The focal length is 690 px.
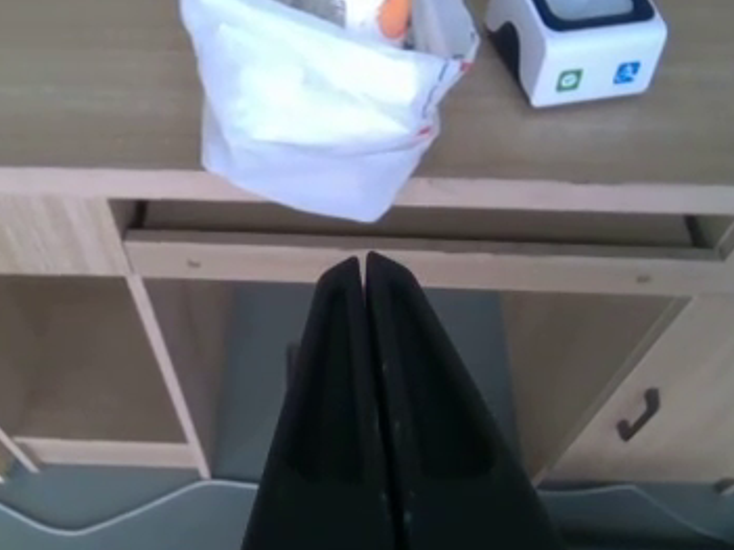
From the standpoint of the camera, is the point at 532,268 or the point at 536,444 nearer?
the point at 532,268

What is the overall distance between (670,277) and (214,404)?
2.353 ft

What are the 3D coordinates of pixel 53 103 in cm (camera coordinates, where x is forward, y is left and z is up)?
(52.6, 24.6, 13.4)

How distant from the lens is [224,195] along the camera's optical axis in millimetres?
515

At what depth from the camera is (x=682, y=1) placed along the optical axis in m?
0.675

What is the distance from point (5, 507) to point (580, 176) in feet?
3.283

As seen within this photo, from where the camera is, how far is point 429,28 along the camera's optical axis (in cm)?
48.0

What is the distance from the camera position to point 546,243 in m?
0.621

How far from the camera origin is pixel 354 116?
42.0 centimetres

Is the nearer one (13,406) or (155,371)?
(13,406)

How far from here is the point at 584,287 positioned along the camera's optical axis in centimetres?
64.4

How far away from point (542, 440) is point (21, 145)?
826 mm

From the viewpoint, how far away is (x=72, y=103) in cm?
52.8

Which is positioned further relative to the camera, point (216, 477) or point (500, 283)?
point (216, 477)

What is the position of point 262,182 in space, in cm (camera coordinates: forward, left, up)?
(44.5, 6.8, 5.9)

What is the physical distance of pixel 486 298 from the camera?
1.344m

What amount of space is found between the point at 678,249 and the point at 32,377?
0.905 meters

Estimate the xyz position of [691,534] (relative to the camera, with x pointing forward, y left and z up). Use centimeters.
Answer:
(111.1, -49.7, -40.3)

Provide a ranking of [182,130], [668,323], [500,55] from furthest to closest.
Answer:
[668,323], [500,55], [182,130]

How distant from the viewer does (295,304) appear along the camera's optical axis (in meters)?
1.338

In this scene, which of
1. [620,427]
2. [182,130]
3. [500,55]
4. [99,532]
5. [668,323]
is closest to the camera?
[182,130]

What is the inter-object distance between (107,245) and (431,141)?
0.949 feet

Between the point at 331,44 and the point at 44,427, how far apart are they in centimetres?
83.0
